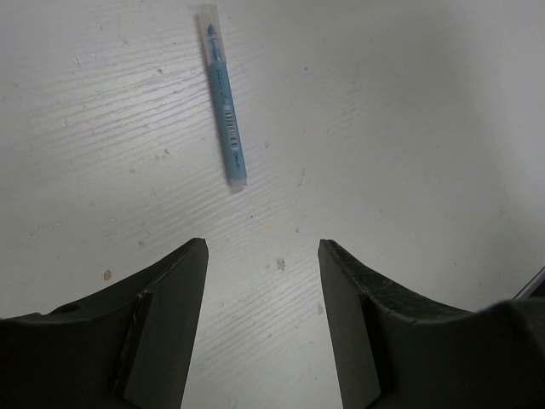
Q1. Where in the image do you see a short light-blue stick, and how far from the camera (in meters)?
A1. (223, 106), 0.216 meters

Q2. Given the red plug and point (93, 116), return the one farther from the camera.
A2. I don't see a red plug.

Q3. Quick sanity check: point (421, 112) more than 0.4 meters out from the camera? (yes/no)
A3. no

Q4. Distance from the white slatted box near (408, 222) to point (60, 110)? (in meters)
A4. I can't see the white slatted box here.

